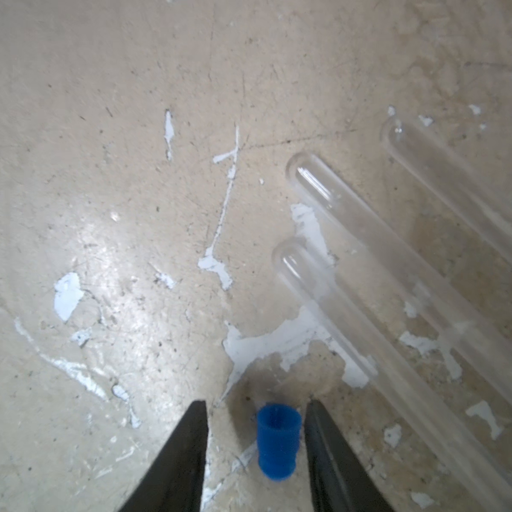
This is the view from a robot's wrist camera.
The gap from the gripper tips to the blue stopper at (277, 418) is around 18 mm.
